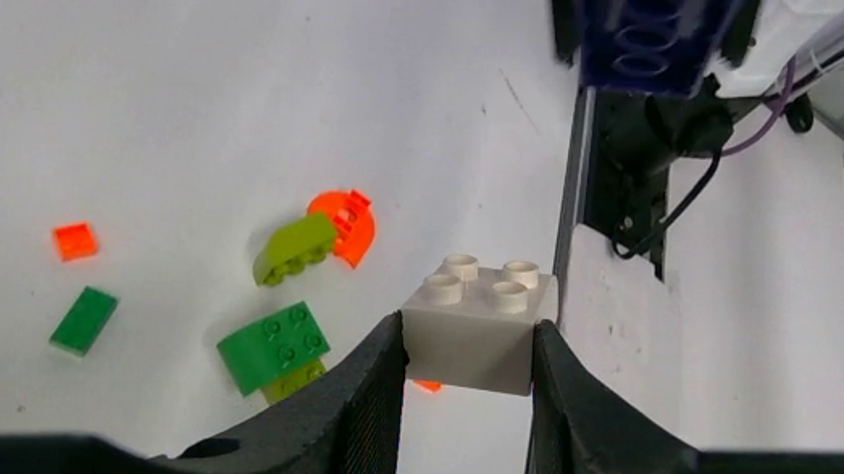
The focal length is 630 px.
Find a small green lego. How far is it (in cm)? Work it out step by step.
Position in the image: (94, 307)
Opposite edges: (65, 349), (103, 293)
Size in pixels = √((103 − 65)² + (349 − 293)²) = 68 px
True size ≈ 3.2 cm
Distance from the camera = focal length × true size ÷ size in pixels = 630 × 3.2 ÷ 68 = 29.6 cm
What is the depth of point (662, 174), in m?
0.628
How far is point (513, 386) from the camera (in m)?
0.143
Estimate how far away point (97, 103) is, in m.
0.364
